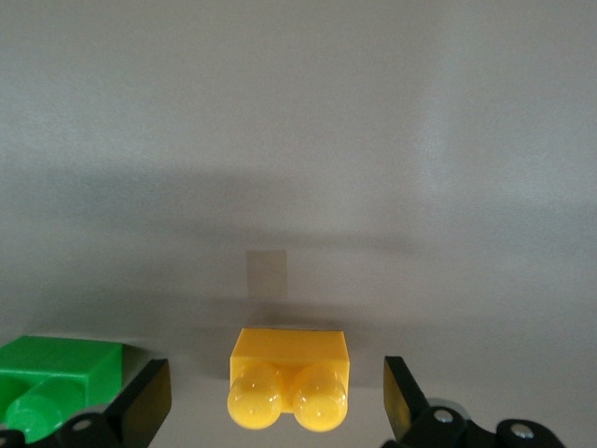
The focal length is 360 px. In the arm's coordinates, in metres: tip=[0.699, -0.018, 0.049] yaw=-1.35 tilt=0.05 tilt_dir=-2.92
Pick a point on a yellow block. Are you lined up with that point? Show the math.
Yellow block: at (284, 371)
Spot straight below the gripper: (284, 315)
Gap right in the image ≈ 0.001 m
Gap up in the image ≈ -0.017 m
Image right, in the arm's axes = (cos(yaw), sin(yaw)) = (cos(-1.35), sin(-1.35)) = (0.219, -0.976)
Image up, in the arm's axes = (-sin(yaw), cos(yaw)) = (0.976, 0.219)
Move = gap right * image right + gap up * image up = 0.001 * (0.219, -0.976) + (-0.017) * (0.976, 0.219) = (-0.016, -0.005) m
Goal = tip + move = (0.699, -0.018) + (-0.016, -0.005) = (0.683, -0.023) m
Length of the move = sqrt((-0.016)^2 + (-0.005)^2) = 0.017 m
Lined up (within 0.02 m)? 0.017 < 0.02, so yes
